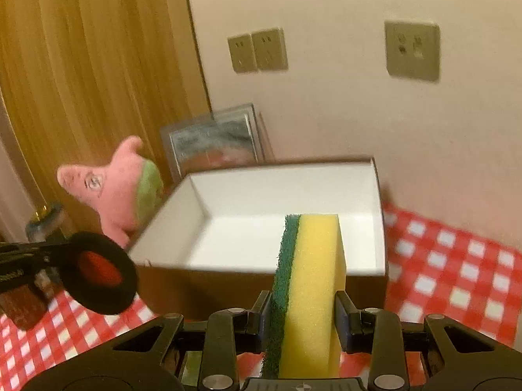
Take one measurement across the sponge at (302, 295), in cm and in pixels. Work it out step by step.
Real size ≈ 2.8 cm
Endpoints: (272, 294), (334, 298)
Size in the image = √((334 - 272)² + (298 - 294)²) = 62 px
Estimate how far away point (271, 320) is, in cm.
12.1
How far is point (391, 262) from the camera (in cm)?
42.9
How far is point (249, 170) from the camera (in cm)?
49.4
